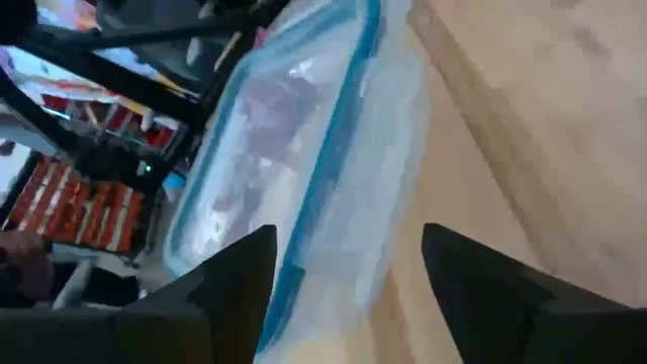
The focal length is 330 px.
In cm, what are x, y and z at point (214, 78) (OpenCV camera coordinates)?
(-18.2, -17.7, 55.1)

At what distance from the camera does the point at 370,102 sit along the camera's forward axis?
24.4 centimetres

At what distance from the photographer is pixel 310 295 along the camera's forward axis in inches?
8.86

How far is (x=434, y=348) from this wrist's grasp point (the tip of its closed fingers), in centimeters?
7.9

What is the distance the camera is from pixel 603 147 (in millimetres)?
122

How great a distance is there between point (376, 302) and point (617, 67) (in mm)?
151

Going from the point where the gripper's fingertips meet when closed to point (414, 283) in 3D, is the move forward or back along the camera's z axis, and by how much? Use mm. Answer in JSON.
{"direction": "forward", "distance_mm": 57}

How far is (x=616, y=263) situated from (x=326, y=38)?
0.930ft

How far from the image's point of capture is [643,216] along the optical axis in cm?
10.8

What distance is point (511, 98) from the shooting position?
0.16 meters

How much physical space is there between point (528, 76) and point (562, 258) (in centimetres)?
8.6

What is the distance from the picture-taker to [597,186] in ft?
0.39

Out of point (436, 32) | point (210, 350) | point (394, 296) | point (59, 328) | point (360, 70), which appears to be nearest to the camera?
point (59, 328)

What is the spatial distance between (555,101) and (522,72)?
0.083 feet

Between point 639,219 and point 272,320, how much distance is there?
214mm

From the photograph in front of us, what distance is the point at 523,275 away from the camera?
0.227ft

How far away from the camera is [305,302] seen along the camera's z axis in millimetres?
227

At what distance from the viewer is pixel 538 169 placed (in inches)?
5.43

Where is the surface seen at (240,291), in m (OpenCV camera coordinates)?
(-0.018, 0.023, 0.070)

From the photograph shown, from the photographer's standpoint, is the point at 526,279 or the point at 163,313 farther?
the point at 526,279

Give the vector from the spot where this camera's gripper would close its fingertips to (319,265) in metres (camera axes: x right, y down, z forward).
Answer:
(-0.013, 0.038, 0.118)

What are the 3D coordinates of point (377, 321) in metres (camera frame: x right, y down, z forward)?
(0.030, 0.074, 0.176)

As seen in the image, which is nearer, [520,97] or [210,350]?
[210,350]

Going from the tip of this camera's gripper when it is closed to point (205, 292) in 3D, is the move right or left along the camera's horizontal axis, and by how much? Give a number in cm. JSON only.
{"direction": "left", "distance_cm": 3.3}

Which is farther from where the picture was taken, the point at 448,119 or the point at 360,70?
the point at 360,70

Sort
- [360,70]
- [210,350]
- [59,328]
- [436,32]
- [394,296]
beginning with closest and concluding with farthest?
[59,328], [210,350], [394,296], [436,32], [360,70]

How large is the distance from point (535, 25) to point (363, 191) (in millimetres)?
128
